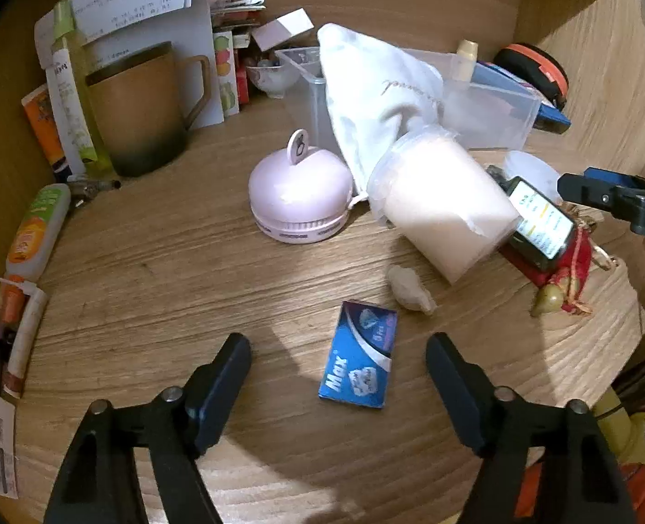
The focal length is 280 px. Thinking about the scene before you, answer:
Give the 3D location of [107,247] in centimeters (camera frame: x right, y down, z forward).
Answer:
(-17.4, -1.2, 17.8)

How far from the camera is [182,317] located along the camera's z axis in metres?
0.146

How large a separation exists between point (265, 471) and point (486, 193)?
0.165 m

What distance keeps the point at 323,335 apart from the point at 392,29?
0.452m

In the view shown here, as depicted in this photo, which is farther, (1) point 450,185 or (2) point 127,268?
(2) point 127,268

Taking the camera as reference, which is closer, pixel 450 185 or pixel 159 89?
pixel 450 185

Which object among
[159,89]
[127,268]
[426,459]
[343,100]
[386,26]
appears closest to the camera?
[426,459]

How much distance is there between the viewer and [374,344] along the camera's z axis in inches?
5.27

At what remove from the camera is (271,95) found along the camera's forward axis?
323 millimetres

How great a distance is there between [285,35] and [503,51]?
400mm

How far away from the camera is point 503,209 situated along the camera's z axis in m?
0.112

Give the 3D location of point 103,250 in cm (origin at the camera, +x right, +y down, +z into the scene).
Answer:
(-17.7, -0.9, 17.6)

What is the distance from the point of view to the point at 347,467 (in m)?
0.101

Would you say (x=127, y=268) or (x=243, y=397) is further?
(x=127, y=268)

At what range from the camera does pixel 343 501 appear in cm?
9.1

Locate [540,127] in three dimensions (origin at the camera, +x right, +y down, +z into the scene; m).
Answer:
(0.372, -0.235, 0.337)

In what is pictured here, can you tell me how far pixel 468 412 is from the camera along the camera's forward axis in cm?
6.8

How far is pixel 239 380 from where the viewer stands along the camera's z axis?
0.099 m

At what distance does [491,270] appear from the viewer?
16.6 cm

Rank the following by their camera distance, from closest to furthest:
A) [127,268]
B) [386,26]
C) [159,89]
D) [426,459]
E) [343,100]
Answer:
[426,459]
[343,100]
[127,268]
[159,89]
[386,26]

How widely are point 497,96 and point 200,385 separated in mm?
283

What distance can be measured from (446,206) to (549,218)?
0.076 m

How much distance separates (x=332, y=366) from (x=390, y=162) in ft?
0.338
